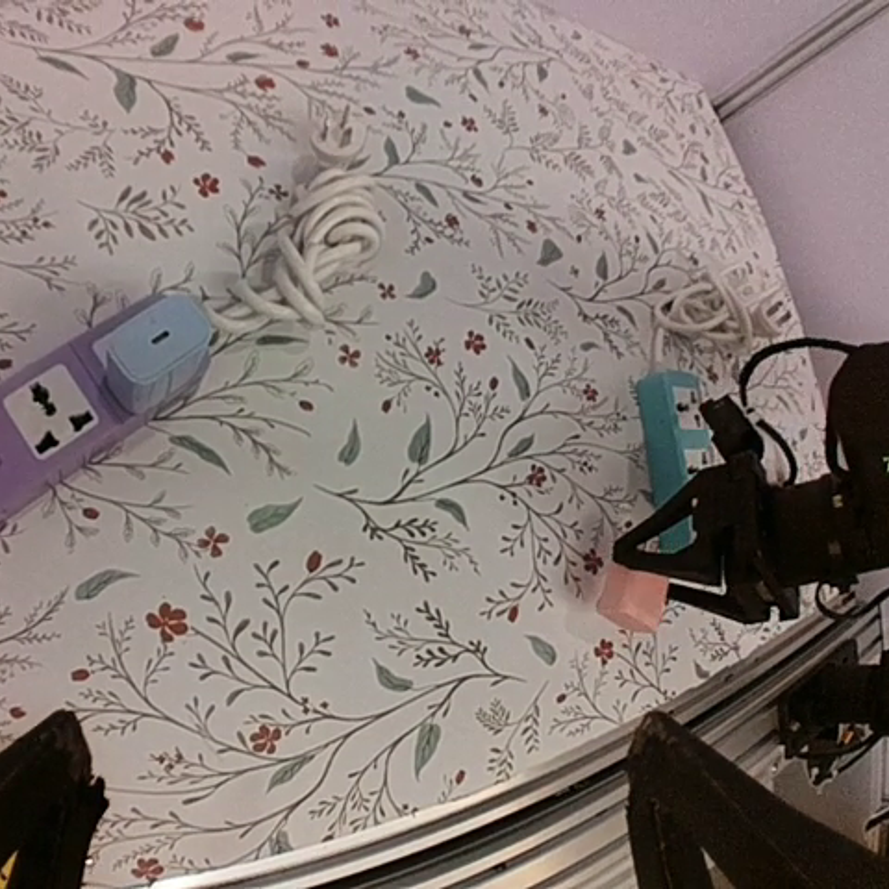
Q: If the gripper closed right now aiming at the pink plug @ column 632, row 601, on which side of the pink plug @ column 632, row 601, from the camera's view, would the gripper close, right or left?
A: left
Q: If the photo were a map with north at the top, would the pink plug @ column 632, row 601 be north of the teal power strip @ column 678, row 439?
A: no
Q: Which way, right or left, should the pink plug @ column 632, row 601 be pushed, as seen from the camera, to bring it to the middle of the picture?
A: left
